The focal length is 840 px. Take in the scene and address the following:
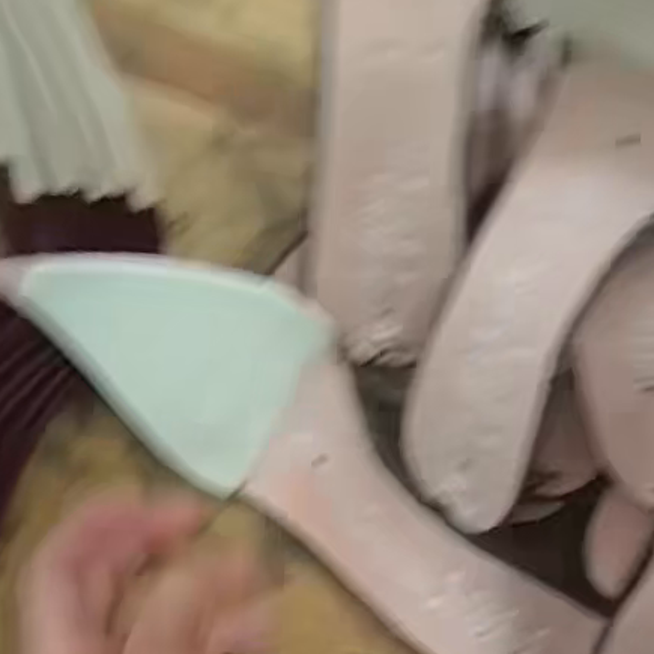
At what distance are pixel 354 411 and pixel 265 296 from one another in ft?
0.165

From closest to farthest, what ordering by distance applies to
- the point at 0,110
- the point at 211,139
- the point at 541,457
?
1. the point at 0,110
2. the point at 541,457
3. the point at 211,139

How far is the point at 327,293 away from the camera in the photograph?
0.910ft

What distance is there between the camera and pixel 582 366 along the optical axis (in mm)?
249

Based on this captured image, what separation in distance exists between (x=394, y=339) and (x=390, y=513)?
0.195ft

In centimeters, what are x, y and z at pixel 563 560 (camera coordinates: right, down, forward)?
(8.1, 8.1, 28.9)

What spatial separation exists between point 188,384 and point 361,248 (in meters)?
0.075

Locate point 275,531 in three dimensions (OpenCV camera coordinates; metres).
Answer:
(-0.019, 0.075, 0.302)

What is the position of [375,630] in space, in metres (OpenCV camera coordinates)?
(0.017, 0.110, 0.299)

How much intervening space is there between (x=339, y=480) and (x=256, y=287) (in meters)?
0.075

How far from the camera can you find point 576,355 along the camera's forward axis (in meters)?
0.249

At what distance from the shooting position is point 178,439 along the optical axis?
0.958 ft

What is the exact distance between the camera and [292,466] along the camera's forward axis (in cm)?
30.3

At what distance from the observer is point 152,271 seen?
0.862 feet

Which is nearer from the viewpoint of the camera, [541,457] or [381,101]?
[381,101]

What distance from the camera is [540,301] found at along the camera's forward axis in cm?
23.8

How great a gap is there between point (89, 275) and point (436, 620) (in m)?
0.159

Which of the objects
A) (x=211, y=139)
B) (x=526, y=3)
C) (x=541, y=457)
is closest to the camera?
(x=526, y=3)

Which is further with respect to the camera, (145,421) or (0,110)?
(145,421)

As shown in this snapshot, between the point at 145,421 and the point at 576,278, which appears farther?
the point at 145,421

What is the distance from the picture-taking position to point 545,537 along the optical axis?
0.955 ft

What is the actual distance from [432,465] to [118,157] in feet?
0.475

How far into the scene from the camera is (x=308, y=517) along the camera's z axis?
11.81 inches
